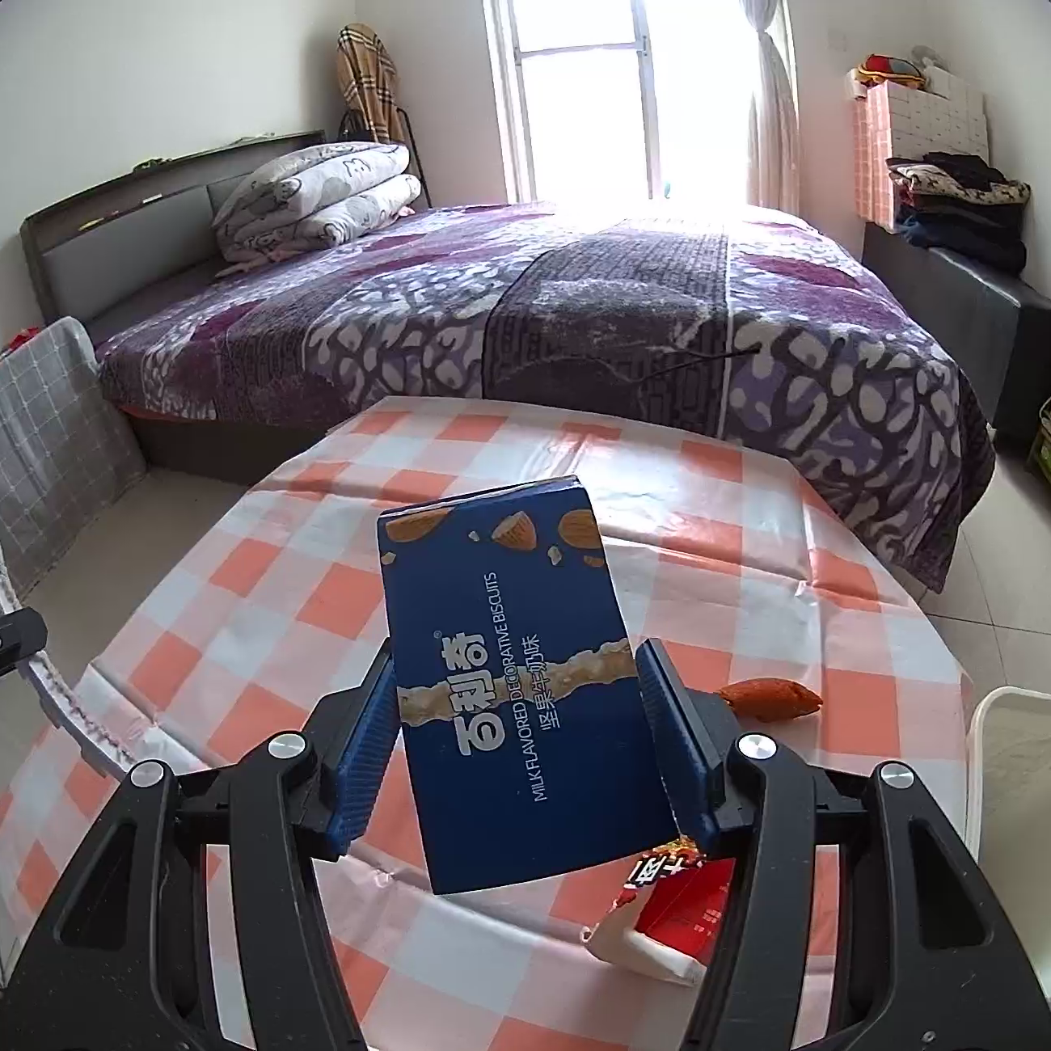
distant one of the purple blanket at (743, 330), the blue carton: the purple blanket
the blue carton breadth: 5.2 cm
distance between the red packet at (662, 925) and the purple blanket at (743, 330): 48.1 cm
